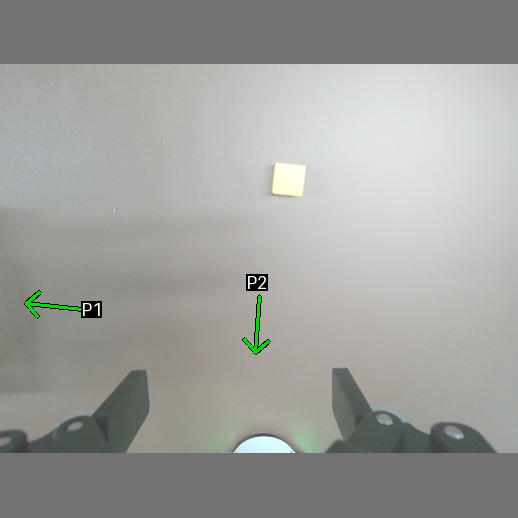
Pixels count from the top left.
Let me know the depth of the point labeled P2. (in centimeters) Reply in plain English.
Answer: In camera coordinates, the point labeled P2 has a depth of 65.1 cm.
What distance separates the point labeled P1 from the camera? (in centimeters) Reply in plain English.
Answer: The camera is separated from the point labeled P1 by 62.7 cm.
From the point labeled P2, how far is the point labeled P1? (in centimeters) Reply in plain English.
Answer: The vector from the point labeled P2 to the point labeled P1 has a length of 47.3 cm.
